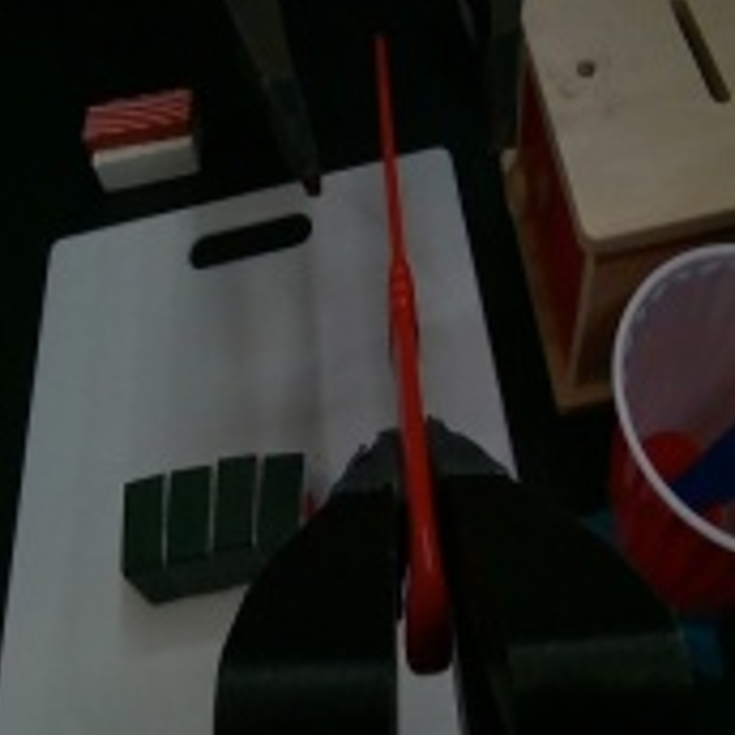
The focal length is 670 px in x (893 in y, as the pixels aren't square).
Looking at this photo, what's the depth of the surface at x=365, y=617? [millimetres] About 79 mm.
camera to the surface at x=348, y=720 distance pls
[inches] About 2.8 in.
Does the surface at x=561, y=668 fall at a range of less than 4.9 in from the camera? Yes.
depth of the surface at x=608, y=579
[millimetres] About 83 mm.
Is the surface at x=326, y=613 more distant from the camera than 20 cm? No.
